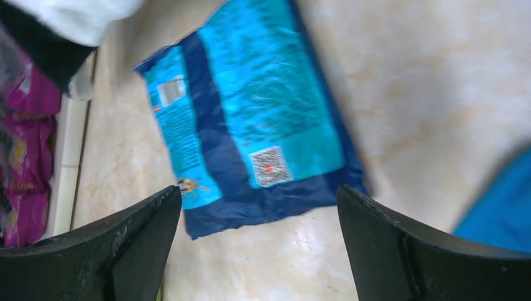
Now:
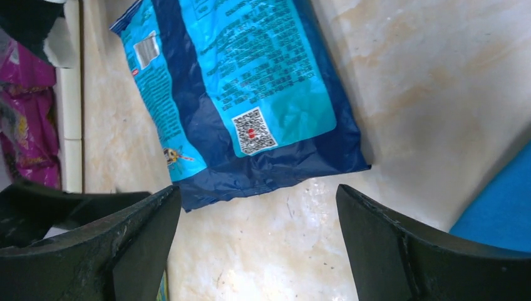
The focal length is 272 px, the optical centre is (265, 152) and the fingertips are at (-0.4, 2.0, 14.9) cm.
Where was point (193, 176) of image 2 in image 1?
[208, 204]
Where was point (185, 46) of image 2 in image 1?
[209, 90]
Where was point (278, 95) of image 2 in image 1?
[295, 137]
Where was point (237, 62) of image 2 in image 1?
[260, 108]
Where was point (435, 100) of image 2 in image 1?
[423, 146]
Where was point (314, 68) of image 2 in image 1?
[325, 116]
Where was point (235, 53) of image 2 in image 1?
[258, 101]
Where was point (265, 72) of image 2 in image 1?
[284, 118]
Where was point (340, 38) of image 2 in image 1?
[346, 93]
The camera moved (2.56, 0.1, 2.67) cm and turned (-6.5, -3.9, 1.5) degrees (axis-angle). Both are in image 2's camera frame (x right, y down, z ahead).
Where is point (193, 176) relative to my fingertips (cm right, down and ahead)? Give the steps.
Match in image 1: (208, 204)
Lens distortion: small
Without the rotation = (208, 204) rotated by (6.5, 3.9, -1.5) degrees = (229, 173)
Disparity in x = 229 - 193 = 36 px
Pixels from centre = 229 - 265 = -36 px
Depth = (focal length · move right - pixels from centre · move ahead) / disparity = (272 · 2.56 - (-36) · 2.67) / 36 = (696.32 - (-96.12)) / 36 = 792.44 / 36 = 22.0 cm
Right of the camera = (x - centre x) · depth / focal length = (193 - 265) · 22.0 / 272 = -5.8 cm
Down from the camera = (y - centre y) · depth / focal length = (176 - 152) · 22.0 / 272 = 1.9 cm
Offset = (right, down, depth) - fingertips = (-5.8, 1.9, 22.0) - (-0.4, 2.0, 14.9) = (-5.4, -0.1, 7.1) cm
Would closing now pinch that exact spot? no
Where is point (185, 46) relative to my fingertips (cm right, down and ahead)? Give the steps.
Match in image 1: (209, 90)
Lens distortion: small
Without the rotation = (209, 90) rotated by (6.5, 3.9, -1.5) degrees = (225, 59)
Disparity in x = 225 - 185 = 40 px
Pixels from centre = 225 - 265 = -40 px
Depth = (focal length · move right - pixels from centre · move ahead) / disparity = (272 · 2.56 - (-40) · 2.67) / 40 = (696.32 - (-106.8)) / 40 = 803.12 / 40 = 20.1 cm
Right of the camera = (x - centre x) · depth / focal length = (185 - 265) · 20.1 / 272 = -5.9 cm
Down from the camera = (y - centre y) · depth / focal length = (46 - 152) · 20.1 / 272 = -7.8 cm
Offset = (right, down, depth) - fingertips = (-5.9, -7.8, 20.1) - (-0.4, 2.0, 14.9) = (-5.5, -9.8, 5.2) cm
Would closing now pinch that exact spot? no
